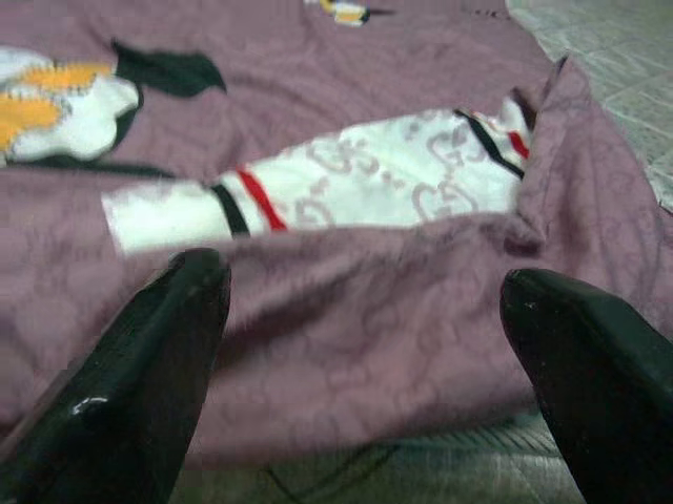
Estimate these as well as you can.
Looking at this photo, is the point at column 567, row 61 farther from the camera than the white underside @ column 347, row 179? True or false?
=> True
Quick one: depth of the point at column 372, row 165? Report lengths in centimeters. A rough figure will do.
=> Approximately 24 centimeters
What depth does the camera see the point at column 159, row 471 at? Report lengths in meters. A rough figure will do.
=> Approximately 0.07 meters
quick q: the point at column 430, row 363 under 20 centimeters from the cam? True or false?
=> True
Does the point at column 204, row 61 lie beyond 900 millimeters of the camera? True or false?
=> False
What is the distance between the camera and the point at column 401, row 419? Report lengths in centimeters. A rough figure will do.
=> Approximately 15 centimeters
